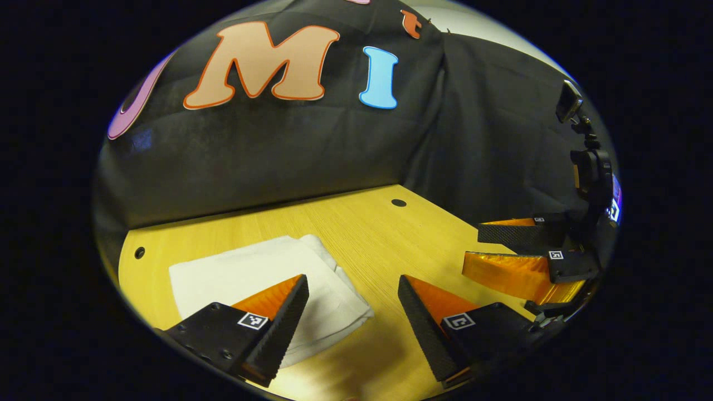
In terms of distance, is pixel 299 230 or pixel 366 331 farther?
pixel 299 230

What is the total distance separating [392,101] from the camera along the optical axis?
45.4 centimetres

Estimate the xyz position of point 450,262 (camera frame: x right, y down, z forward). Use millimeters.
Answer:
(219, 155, 353)

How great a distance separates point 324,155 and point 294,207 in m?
0.183

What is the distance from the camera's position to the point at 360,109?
42.2 centimetres

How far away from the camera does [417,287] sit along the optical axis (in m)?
0.116

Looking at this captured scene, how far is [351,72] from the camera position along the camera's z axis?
33.7 cm

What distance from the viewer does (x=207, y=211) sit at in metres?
0.343

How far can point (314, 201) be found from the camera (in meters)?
0.518

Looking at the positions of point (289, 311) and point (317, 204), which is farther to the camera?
point (317, 204)

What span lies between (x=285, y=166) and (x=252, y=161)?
0.087 metres

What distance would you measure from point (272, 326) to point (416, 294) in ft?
0.318

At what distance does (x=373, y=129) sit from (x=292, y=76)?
0.289 m

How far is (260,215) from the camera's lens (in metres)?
0.423

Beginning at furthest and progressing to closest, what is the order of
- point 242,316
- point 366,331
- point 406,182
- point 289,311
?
1. point 406,182
2. point 366,331
3. point 289,311
4. point 242,316

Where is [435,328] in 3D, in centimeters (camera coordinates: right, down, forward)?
(4.1, 7.4, 6.4)

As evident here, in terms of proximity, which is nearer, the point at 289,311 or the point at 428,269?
the point at 289,311

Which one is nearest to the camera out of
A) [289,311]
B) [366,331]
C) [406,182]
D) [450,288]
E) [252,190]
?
[289,311]

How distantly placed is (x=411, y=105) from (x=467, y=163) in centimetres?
29.7

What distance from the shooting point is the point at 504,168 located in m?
0.501

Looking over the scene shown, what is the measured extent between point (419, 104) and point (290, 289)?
67.8cm

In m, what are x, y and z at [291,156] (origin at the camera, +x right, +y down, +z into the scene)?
(-0.159, -0.131, 0.402)

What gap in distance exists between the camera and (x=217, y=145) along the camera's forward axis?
0.278 m
